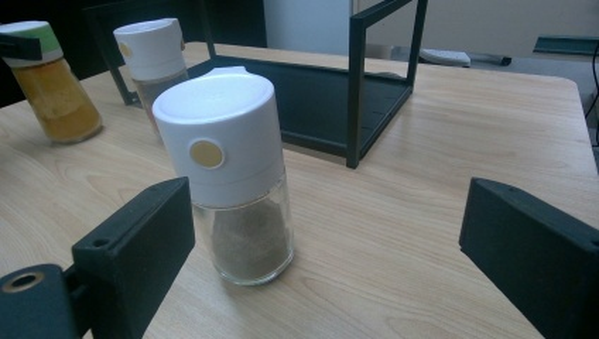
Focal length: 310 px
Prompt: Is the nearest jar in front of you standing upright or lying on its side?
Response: Standing upright

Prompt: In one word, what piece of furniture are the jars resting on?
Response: Table

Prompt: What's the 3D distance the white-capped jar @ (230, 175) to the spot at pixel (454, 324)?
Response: Around 15.2 centimetres, point to point.

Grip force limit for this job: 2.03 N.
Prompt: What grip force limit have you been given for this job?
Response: 2.03 N

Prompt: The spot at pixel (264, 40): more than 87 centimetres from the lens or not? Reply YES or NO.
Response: YES

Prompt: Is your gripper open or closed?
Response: Your gripper is open.

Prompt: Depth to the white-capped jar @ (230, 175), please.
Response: It's about 13.9 centimetres away.

